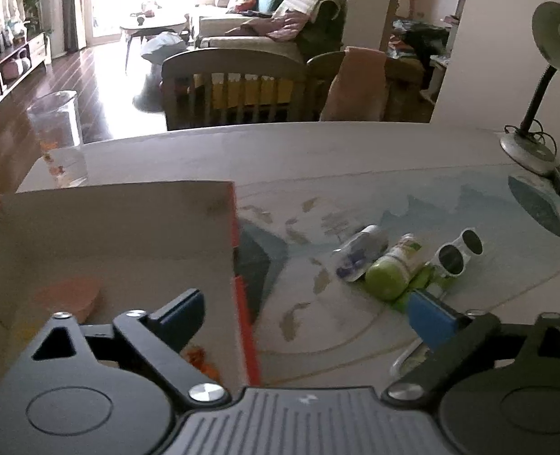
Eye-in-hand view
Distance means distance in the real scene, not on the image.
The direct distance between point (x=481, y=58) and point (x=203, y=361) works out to 129.7 centimetres.
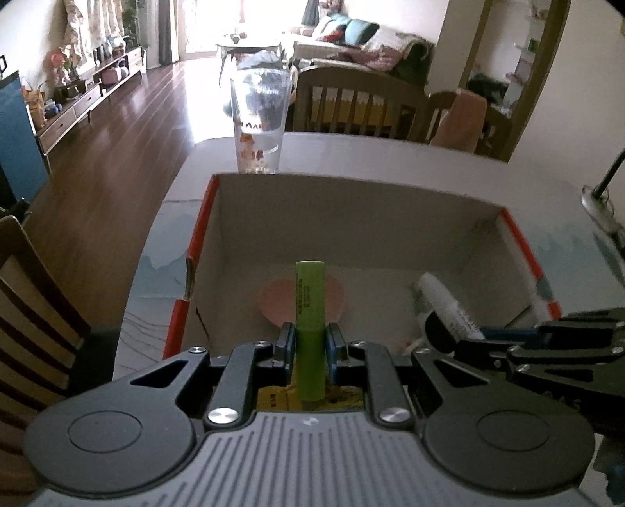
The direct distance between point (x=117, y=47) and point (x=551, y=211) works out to 427.4 centimetres.
